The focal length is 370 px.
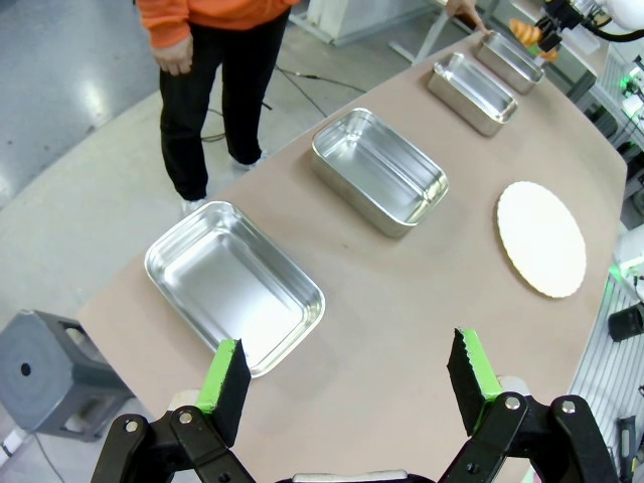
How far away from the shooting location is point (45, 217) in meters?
1.256

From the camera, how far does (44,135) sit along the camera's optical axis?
1.393m

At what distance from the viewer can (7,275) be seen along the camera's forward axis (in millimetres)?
1125

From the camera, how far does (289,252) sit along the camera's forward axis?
460 mm

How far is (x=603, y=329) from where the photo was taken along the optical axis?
71.7 centimetres

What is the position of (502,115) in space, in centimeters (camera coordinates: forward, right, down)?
(67.5, 38.3, -27.9)

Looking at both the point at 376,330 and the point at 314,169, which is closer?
the point at 376,330

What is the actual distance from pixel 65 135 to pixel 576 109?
2.083 m

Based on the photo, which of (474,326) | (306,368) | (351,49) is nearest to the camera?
(306,368)

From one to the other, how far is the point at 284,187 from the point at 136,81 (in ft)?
5.473

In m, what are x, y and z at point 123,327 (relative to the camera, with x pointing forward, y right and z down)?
(0.371, -0.229, 0.093)

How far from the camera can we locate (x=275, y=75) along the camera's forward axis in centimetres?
181.3

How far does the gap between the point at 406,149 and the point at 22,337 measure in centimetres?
97.6

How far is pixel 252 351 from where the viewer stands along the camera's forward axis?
0.400 meters

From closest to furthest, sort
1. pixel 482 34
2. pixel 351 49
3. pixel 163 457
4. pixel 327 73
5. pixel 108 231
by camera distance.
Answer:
pixel 163 457
pixel 482 34
pixel 108 231
pixel 327 73
pixel 351 49

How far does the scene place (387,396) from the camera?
1.353 ft

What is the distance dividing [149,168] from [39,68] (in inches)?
47.42

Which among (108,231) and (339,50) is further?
(339,50)

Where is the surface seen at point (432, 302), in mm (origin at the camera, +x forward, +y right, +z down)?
(477, 150, 75)

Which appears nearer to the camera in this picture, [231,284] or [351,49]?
[231,284]

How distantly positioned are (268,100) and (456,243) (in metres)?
1.488

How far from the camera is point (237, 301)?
0.421 meters

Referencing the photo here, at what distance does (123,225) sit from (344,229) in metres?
1.184
